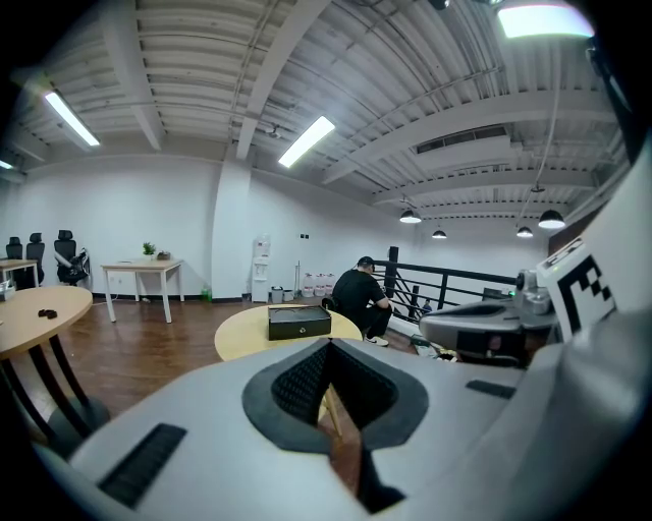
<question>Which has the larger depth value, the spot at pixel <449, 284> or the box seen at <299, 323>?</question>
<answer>the spot at pixel <449, 284></answer>
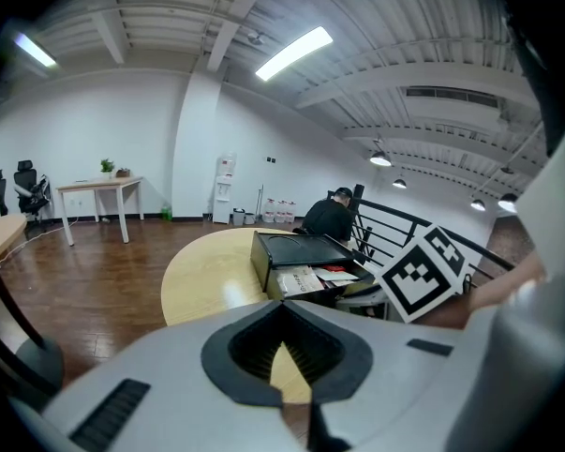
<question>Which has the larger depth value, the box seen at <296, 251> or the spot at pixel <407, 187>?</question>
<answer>the spot at pixel <407, 187></answer>
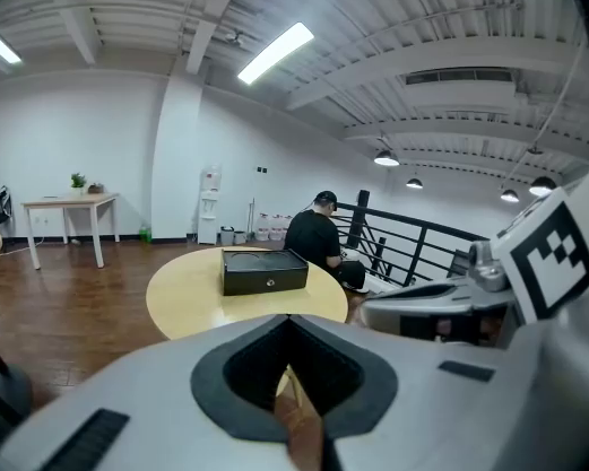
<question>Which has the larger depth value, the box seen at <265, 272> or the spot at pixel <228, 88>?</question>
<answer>the spot at pixel <228, 88></answer>
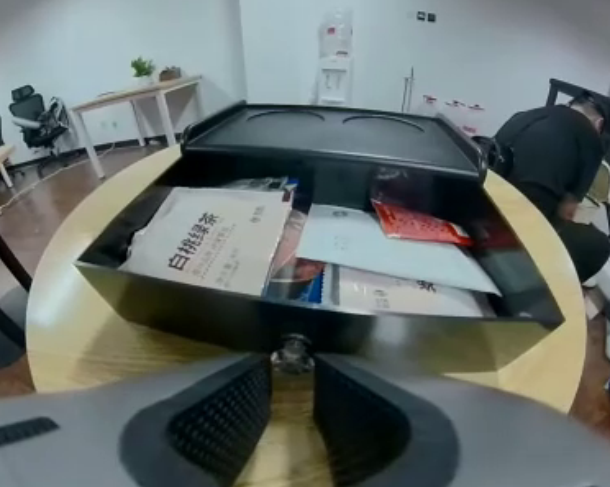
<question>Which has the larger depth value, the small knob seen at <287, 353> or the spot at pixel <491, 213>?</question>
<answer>the spot at pixel <491, 213></answer>
